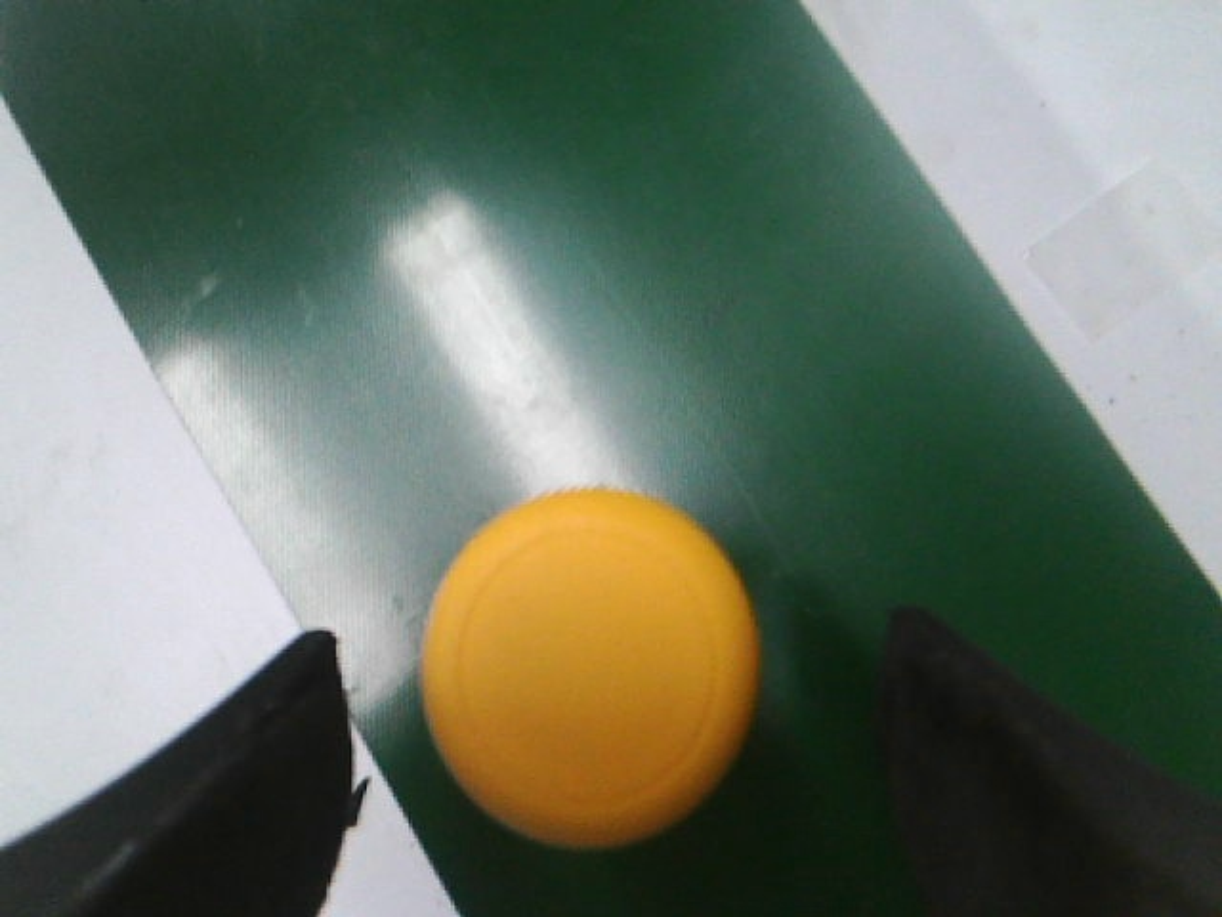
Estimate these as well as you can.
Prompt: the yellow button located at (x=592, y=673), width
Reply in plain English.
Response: Somewhere near 3.3 cm.

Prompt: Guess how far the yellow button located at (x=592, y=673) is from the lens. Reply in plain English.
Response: 9.2 cm, roughly.

